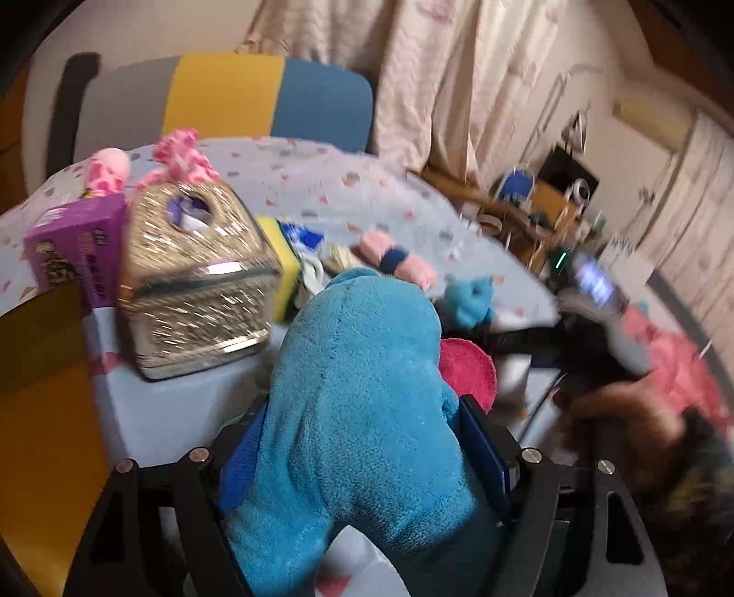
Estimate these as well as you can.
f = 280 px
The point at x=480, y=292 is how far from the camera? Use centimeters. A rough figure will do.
The camera is 34 cm from the point at x=480, y=292.

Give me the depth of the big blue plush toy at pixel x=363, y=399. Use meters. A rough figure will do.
It's roughly 0.09 m from the lens.

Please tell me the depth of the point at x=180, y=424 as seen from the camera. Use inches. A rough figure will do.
Roughly 7 in from the viewpoint.

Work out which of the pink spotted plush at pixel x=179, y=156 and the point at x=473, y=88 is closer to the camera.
It looks like the pink spotted plush at pixel x=179, y=156 is nearer.

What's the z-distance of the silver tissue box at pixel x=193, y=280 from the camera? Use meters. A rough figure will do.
0.15 m, roughly.

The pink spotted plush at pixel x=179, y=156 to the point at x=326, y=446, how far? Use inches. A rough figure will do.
The distance is about 12 in.

